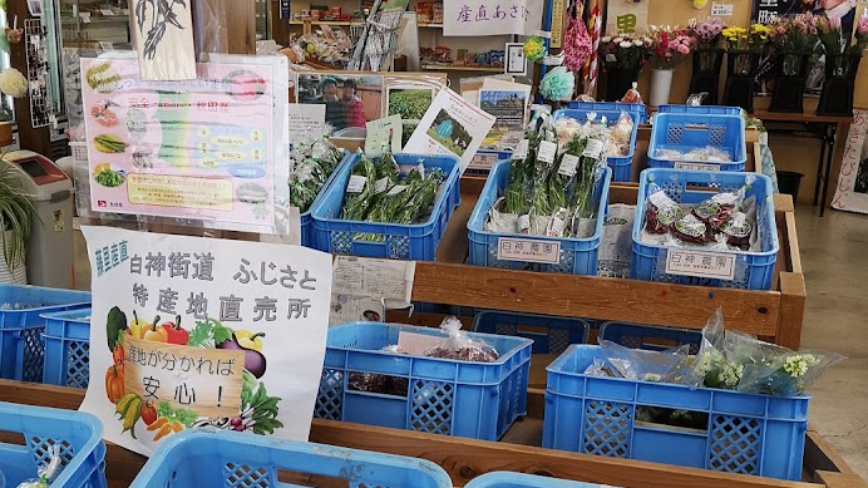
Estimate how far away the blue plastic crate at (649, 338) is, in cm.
287.3
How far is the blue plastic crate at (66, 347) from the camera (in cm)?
202.9
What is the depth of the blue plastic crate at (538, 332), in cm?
302.1
